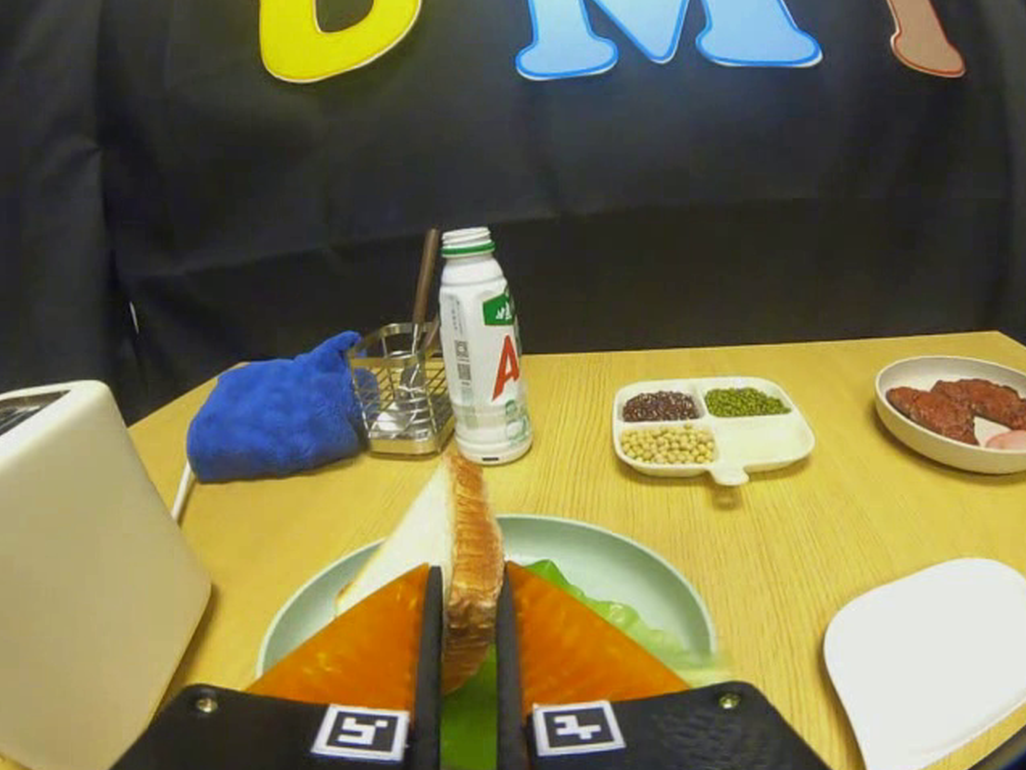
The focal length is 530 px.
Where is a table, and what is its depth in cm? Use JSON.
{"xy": [878, 519], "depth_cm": 25.2}
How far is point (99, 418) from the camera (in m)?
0.194
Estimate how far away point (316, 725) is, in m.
0.060
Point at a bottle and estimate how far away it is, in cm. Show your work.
Pixel: (485, 350)
Edge pixels: (441, 353), (518, 342)
Apparent span = √((518 − 441)² + (353 − 342)²) = 78 px
Actual span ≈ 5.8 cm
Distance = focal length × actual span / apparent span = 530 × 5.8 / 78 = 39.4 cm
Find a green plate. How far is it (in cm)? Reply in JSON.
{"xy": [627, 563], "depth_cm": 24.6}
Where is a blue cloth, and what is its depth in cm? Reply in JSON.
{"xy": [276, 418], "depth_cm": 41.0}
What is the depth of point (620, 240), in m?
0.574
